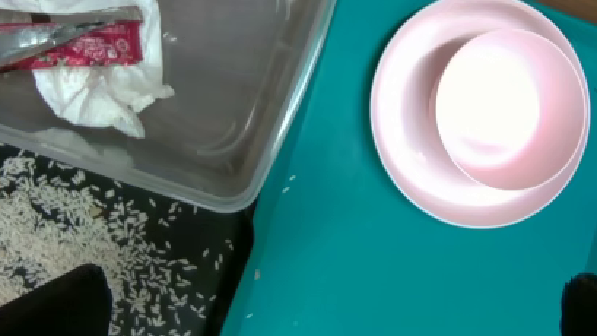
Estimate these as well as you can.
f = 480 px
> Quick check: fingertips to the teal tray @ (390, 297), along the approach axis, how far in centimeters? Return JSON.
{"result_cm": 21.1}
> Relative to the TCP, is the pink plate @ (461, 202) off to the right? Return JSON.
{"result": true}
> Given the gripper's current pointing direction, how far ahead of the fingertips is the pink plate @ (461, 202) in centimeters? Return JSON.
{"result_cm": 24.5}
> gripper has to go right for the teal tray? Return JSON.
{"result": true}
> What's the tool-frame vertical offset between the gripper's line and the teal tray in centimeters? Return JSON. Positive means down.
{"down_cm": 22.1}
